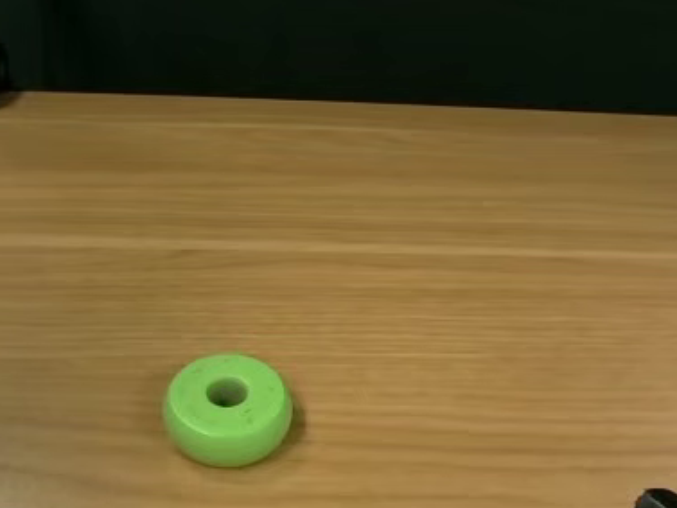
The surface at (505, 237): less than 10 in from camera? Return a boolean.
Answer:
false
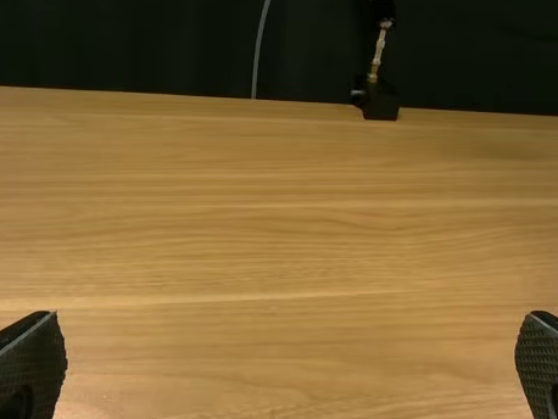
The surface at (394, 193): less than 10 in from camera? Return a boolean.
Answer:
false
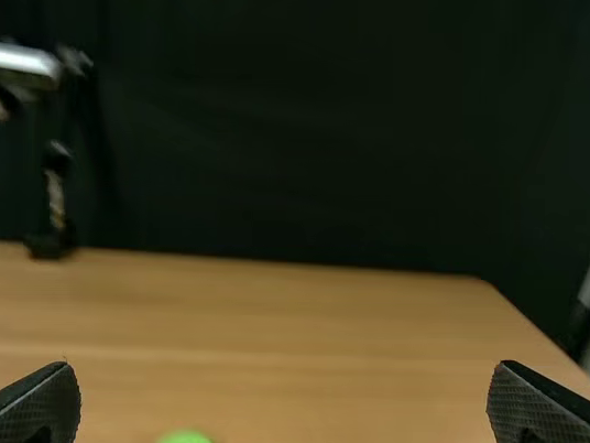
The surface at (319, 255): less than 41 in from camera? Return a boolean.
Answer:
true
